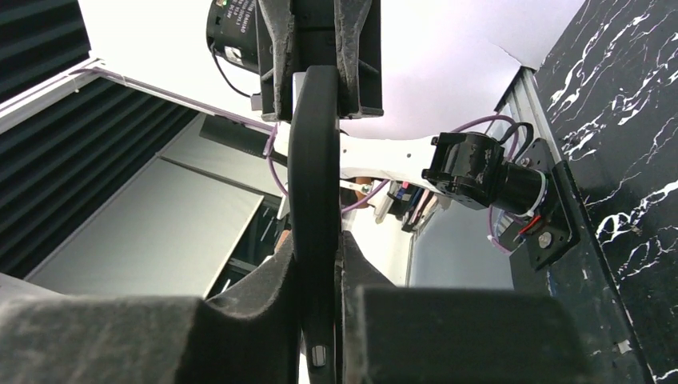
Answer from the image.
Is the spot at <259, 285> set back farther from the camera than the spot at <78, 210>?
No.
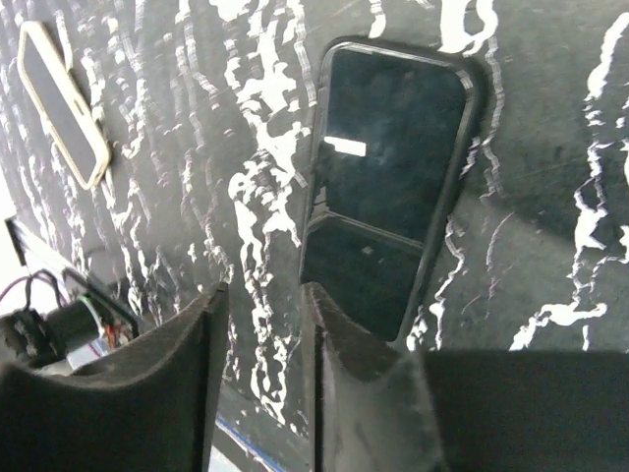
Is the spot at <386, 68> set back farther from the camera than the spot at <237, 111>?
No.
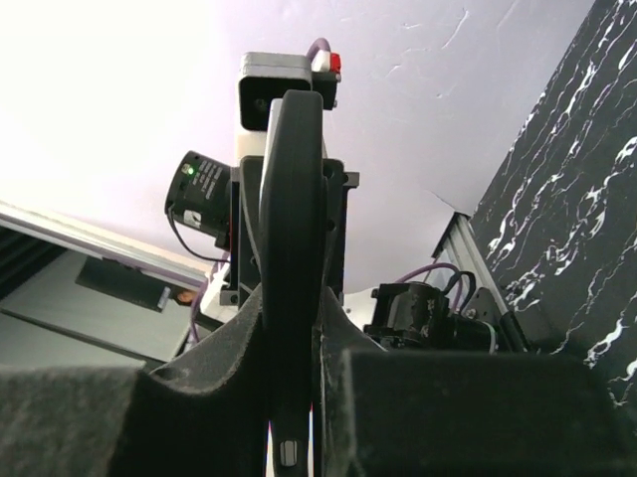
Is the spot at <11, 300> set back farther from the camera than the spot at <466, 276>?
Yes.
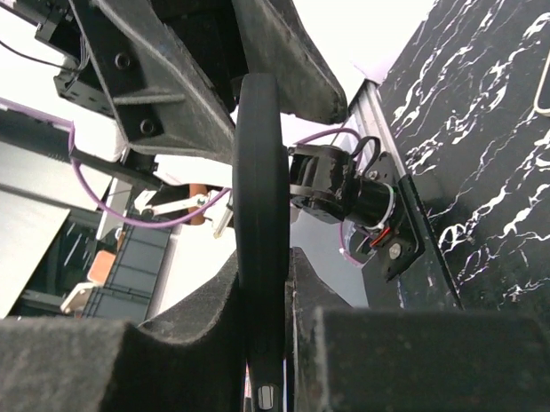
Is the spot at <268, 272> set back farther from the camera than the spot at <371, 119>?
No.
